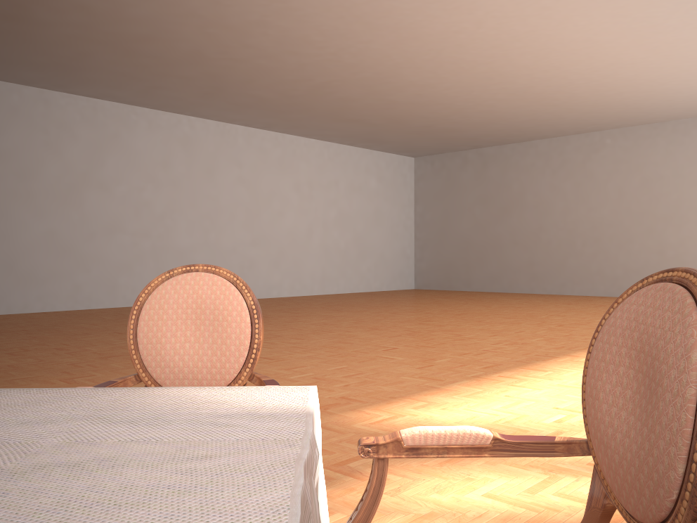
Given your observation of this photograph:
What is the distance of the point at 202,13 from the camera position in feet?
25.6

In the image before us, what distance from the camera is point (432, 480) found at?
2.64m

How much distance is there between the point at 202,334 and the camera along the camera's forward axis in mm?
1771

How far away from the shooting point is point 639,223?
14.5 m

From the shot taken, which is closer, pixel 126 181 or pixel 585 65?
pixel 585 65

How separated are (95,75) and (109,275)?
12.4 ft

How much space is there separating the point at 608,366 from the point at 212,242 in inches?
521

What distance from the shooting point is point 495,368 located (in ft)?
17.4

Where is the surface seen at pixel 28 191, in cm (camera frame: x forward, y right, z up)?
(1103, -565, 123)

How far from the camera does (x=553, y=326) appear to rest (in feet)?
28.0

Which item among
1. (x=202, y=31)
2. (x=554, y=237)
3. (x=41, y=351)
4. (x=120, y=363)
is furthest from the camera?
(x=554, y=237)

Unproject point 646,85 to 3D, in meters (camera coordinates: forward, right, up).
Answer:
(11.13, 5.30, 3.13)

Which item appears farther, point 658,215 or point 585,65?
point 658,215

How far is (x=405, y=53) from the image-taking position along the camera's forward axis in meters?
9.37

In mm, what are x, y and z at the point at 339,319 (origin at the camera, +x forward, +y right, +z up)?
(9645, -147, -899)

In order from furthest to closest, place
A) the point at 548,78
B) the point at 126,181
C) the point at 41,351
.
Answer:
the point at 126,181
the point at 548,78
the point at 41,351

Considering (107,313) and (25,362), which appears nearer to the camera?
(25,362)

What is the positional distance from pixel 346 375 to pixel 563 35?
617cm

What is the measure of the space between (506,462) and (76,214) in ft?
35.0

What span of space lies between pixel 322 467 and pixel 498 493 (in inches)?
57.3

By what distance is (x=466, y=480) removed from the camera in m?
2.64

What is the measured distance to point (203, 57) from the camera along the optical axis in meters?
9.53

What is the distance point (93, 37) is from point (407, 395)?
7.11 meters
